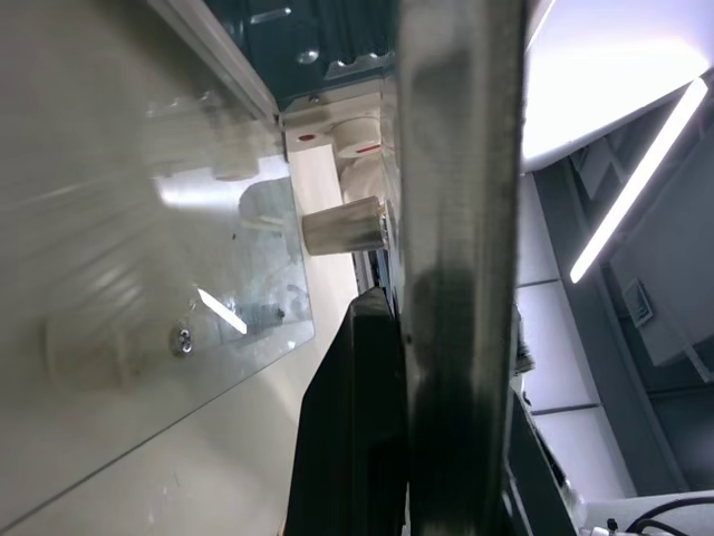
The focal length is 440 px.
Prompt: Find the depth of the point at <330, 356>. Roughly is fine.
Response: 7 centimeters

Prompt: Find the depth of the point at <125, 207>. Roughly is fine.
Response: 14 centimeters

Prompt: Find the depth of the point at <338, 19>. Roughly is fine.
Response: 30 centimeters

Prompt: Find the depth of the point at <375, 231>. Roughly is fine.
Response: 48 centimeters

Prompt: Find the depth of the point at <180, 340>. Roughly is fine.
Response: 16 centimeters

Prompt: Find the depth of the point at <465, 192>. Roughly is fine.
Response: 5 centimeters

